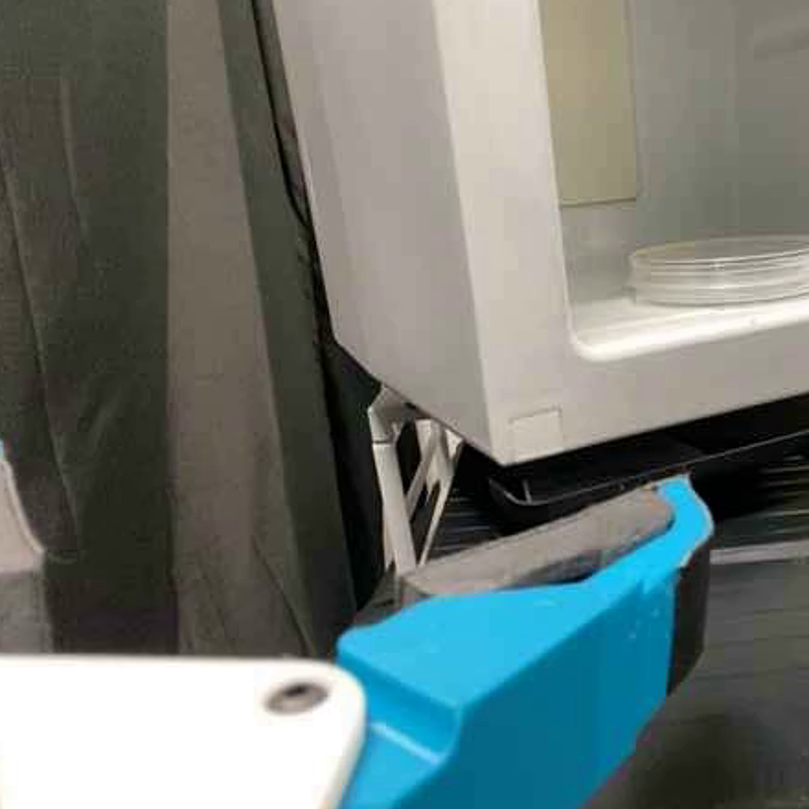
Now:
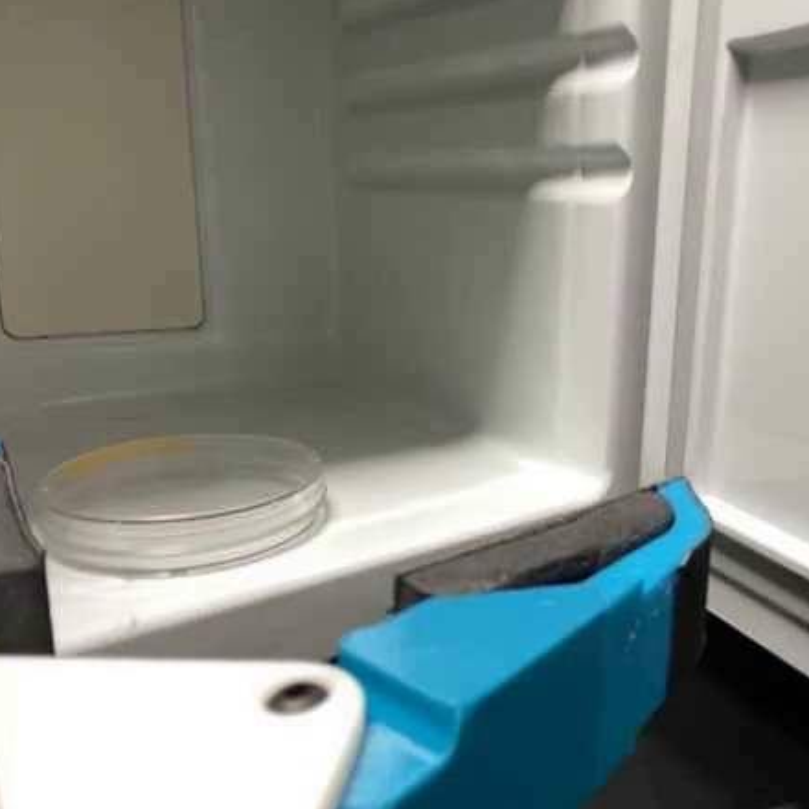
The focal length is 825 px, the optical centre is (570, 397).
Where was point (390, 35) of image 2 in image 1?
out of view
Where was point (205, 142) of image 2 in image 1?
[634, 35]
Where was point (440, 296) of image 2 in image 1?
out of view
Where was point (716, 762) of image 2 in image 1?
out of view
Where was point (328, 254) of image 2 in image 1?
[729, 126]
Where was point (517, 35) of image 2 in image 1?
out of view
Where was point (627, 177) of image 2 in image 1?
out of view
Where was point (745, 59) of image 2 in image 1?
out of view
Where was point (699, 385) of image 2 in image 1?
out of view
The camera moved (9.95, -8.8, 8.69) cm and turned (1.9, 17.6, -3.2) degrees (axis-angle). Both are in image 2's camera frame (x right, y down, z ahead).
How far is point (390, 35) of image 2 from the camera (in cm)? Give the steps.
Same point in image 1: out of view, so can't triangulate
Depth by eye: about 48.9 cm
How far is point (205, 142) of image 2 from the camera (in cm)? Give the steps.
Same point in image 1: (634, 35)
Lens distortion: small
Corrected for the turn = (634, 35) rotated by (-1.9, -17.6, 3.2) degrees = (398, 57)
Disparity in x = 398 - 205 = 193 px
Pixels from centre = 398 - 570 = -172 px
Depth = (focal length * move right - pixels from centre * move ahead) / disparity = (825 * 9.95 - (-172) * 8.69) / 193 = (8208.75 - (-1494.68)) / 193 = 9703.43 / 193 = 50.3 cm
